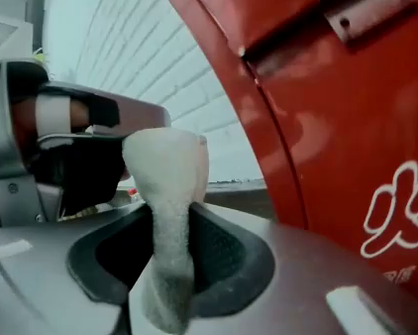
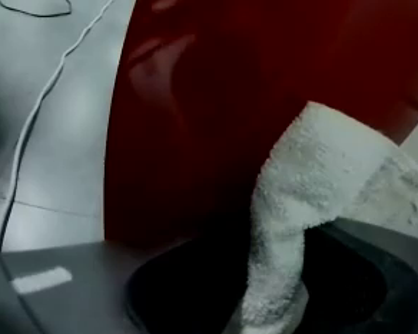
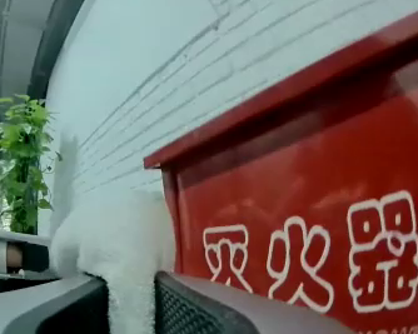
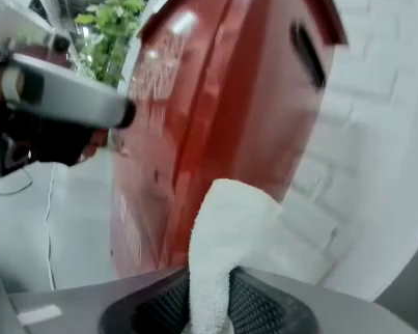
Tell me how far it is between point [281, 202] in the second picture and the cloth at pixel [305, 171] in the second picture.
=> 0.7 inches
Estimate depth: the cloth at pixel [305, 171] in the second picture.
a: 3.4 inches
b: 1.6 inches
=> a
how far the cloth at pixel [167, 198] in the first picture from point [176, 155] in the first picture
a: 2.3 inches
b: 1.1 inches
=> b
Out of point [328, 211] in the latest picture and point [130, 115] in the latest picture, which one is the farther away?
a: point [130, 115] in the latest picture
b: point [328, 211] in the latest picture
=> b
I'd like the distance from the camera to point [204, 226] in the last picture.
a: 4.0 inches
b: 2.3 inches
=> a
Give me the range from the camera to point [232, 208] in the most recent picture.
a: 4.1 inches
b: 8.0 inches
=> a
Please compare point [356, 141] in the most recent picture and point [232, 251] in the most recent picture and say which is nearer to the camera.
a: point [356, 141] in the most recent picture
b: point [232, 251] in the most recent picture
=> b
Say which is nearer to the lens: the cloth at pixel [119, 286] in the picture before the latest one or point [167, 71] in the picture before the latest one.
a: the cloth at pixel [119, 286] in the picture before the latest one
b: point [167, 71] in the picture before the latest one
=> a
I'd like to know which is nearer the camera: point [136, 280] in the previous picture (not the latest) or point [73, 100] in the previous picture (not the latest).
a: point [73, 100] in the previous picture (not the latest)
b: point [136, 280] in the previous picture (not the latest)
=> b
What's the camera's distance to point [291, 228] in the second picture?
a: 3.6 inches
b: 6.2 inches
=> a
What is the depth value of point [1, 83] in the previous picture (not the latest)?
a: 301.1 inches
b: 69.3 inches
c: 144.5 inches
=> b
